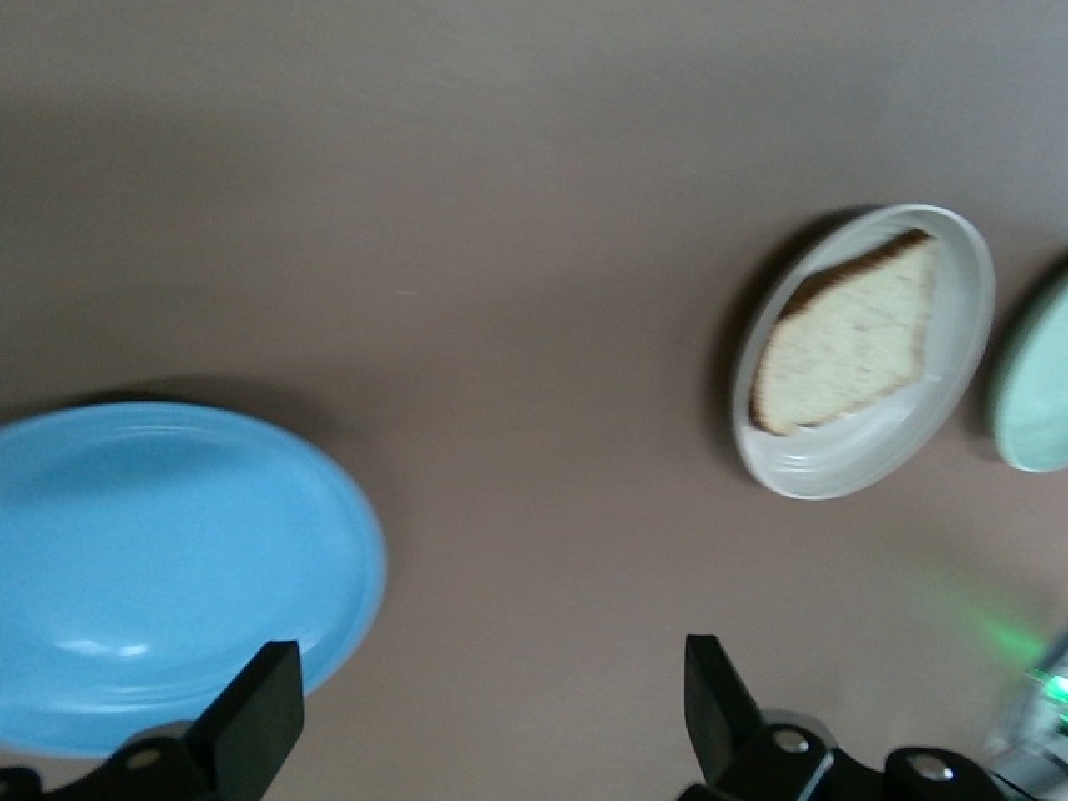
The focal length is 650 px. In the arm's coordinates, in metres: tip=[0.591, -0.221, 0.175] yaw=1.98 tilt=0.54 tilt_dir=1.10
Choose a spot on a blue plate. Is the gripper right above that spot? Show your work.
Blue plate: at (179, 534)
Spot straight below the gripper: (381, 370)
Offset right in the image ~ -0.106 m
Offset up in the image ~ -0.064 m
Image right, in the arm's axes = (cos(yaw), sin(yaw)) = (cos(1.98), sin(1.98)) = (-0.398, 0.917)
Image up, in the arm's axes = (-sin(yaw), cos(yaw)) = (-0.917, -0.398)
Move = offset right * image right + offset up * image up = -0.106 * (-0.398, 0.917) + (-0.064) * (-0.917, -0.398) = (0.101, -0.072) m
Target = tip + move = (0.591, -0.221) + (0.101, -0.072) = (0.692, -0.293) m
Distance to move = sqrt(0.101**2 + (-0.072)**2) = 0.124 m
Lined up (within 0.02 m)? 0.124 >= 0.02, so no
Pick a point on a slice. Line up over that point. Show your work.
Slice: at (843, 349)
Spot straight below the gripper: (381, 370)
Offset right in the image ~ 0.279 m
Offset up in the image ~ -0.030 m, after correcting for the viewing angle (in raw pixels, the point is above the landing spot)
Image right, in the arm's axes = (cos(yaw), sin(yaw)) = (cos(1.98), sin(1.98)) = (-0.398, 0.917)
Image up, in the arm's axes = (-sin(yaw), cos(yaw)) = (-0.917, -0.398)
Move = offset right * image right + offset up * image up = 0.279 * (-0.398, 0.917) + (-0.030) * (-0.917, -0.398) = (-0.084, 0.268) m
Target = tip + move = (0.591, -0.221) + (-0.084, 0.268) = (0.507, 0.047) m
Distance to move = sqrt((-0.084)**2 + 0.268**2) = 0.281 m
Lined up to begin with (within 0.02 m)? 0.281 >= 0.02, so no
